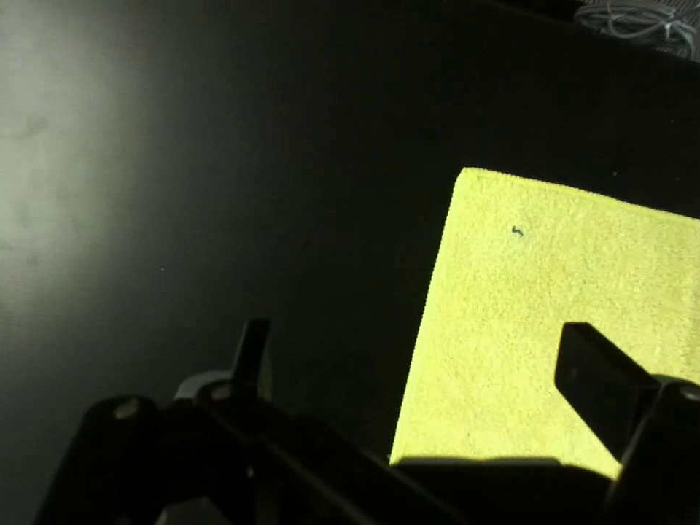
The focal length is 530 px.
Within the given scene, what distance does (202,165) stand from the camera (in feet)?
1.160

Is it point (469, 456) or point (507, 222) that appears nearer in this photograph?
point (507, 222)

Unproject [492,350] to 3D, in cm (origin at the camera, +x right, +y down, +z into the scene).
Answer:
(10.1, 6.2, 38.7)

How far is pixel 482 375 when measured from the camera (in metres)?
0.391

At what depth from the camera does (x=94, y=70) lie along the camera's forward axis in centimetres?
33.8

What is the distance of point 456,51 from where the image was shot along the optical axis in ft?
1.113

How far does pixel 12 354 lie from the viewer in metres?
0.385

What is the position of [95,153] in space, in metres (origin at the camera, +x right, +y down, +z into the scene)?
(-0.172, -0.074, 0.351)

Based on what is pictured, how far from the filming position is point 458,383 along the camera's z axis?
1.286 feet

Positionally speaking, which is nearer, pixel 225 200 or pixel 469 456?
pixel 225 200

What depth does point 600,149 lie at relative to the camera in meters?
0.355

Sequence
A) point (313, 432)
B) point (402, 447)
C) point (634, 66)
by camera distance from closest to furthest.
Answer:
point (313, 432), point (634, 66), point (402, 447)

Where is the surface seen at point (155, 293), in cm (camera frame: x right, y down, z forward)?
(-13.9, 2.2, 37.5)

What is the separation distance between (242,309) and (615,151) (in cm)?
26.9

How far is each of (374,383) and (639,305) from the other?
0.189 meters

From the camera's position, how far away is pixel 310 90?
34.3cm

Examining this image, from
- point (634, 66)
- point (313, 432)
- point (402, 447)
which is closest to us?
point (313, 432)

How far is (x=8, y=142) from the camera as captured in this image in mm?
348

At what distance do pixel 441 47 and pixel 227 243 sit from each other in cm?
18.9

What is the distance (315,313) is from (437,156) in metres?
0.136

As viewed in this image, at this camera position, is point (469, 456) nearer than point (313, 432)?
No

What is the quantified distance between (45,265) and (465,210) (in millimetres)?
296

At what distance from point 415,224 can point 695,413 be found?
0.258 metres
